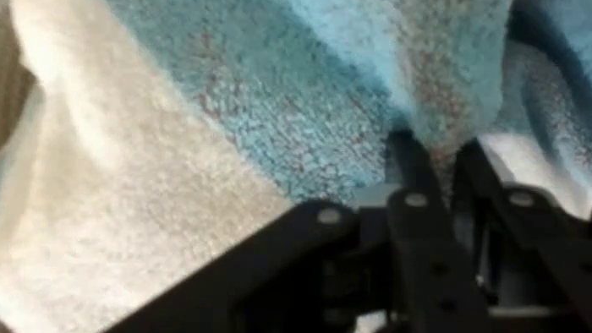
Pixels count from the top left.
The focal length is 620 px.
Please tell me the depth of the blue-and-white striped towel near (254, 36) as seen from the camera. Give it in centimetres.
16.0 cm or so.
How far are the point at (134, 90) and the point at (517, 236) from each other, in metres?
It's about 0.106 m.
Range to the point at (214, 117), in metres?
That's 0.166 m.
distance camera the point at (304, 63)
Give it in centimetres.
About 16.0 cm from the camera.
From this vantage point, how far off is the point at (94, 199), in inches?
7.0 in, roughly.
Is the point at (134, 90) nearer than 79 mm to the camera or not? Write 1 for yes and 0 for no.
0
